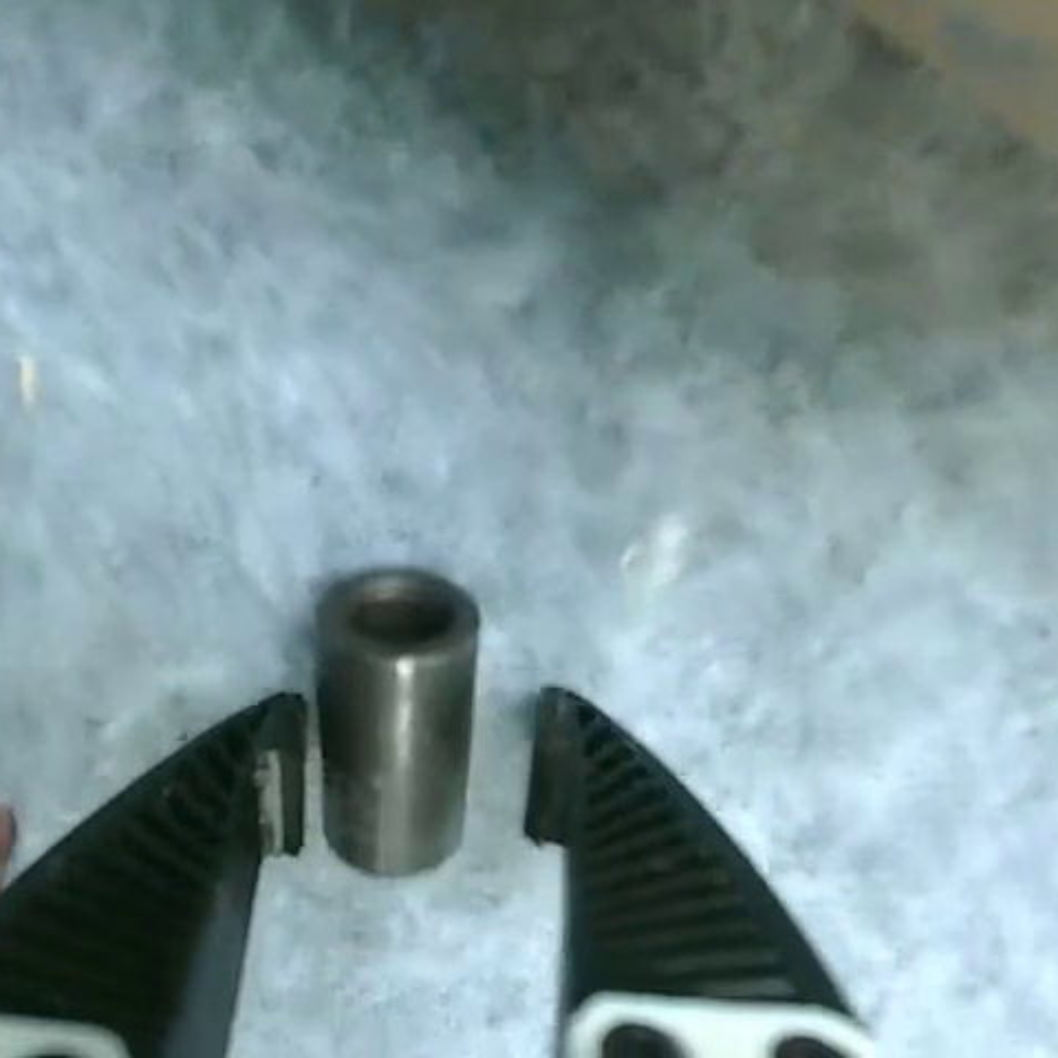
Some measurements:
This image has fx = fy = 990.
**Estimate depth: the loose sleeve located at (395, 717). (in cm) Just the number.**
10.5

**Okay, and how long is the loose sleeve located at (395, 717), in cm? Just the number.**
3.7

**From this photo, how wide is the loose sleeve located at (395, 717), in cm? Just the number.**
1.7

